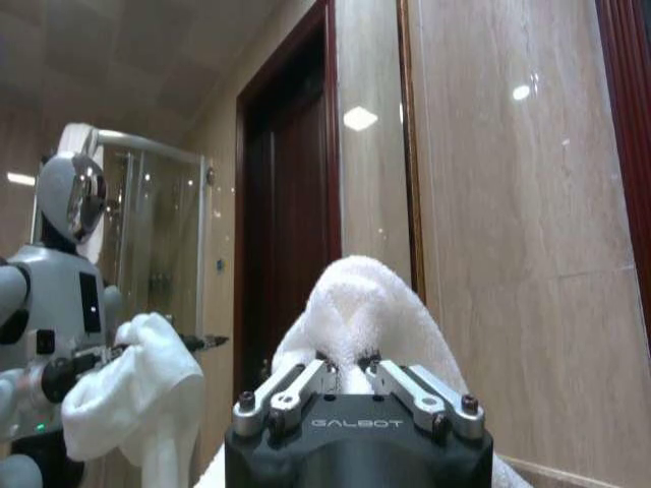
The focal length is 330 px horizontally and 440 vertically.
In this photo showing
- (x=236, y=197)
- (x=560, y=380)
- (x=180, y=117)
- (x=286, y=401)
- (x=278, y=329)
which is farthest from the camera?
(x=180, y=117)

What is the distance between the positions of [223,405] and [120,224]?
1.338m

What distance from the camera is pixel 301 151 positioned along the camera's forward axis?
1466 mm

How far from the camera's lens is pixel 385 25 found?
108.2cm

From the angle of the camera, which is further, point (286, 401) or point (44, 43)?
point (44, 43)

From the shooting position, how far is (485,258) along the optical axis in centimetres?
78.8

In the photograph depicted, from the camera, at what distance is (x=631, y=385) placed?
1.896ft

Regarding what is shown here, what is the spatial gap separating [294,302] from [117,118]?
2.034 metres

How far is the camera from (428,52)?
97.0cm

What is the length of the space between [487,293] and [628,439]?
303 mm

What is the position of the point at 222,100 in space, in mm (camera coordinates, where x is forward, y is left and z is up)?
(2053, 670, 684)

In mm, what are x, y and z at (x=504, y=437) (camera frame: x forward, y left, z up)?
(719, -379, -312)

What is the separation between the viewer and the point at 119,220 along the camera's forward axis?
90.73 inches

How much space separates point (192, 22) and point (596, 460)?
2.103 metres

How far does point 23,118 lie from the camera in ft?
8.012

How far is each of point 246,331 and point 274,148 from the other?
0.682 meters

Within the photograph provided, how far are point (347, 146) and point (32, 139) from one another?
2.638 meters

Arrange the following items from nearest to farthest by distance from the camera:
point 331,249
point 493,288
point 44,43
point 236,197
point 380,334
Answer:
1. point 380,334
2. point 493,288
3. point 331,249
4. point 236,197
5. point 44,43

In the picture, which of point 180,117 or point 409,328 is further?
point 180,117

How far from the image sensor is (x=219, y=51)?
196.0 centimetres

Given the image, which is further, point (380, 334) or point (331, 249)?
point (331, 249)

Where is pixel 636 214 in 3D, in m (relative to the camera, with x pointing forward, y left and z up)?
(0.575, -0.533, 0.043)

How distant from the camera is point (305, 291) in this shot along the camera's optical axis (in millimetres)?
1353
